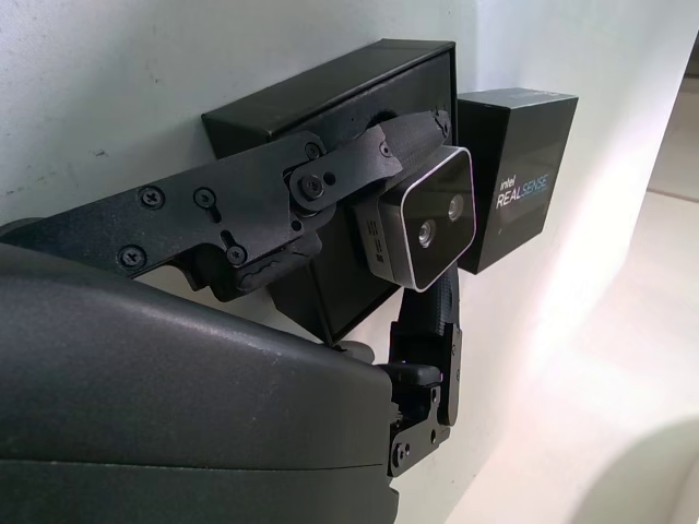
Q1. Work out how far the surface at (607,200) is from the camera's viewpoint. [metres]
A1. Roughly 0.587 m.

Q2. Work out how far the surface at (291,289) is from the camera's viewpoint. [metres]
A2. Roughly 0.159 m.

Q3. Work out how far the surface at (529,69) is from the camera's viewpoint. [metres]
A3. Roughly 0.289 m.

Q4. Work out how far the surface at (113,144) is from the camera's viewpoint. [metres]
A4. Roughly 0.125 m.

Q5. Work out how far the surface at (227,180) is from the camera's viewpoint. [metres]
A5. Roughly 0.082 m.

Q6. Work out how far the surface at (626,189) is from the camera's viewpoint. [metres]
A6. Roughly 0.651 m.

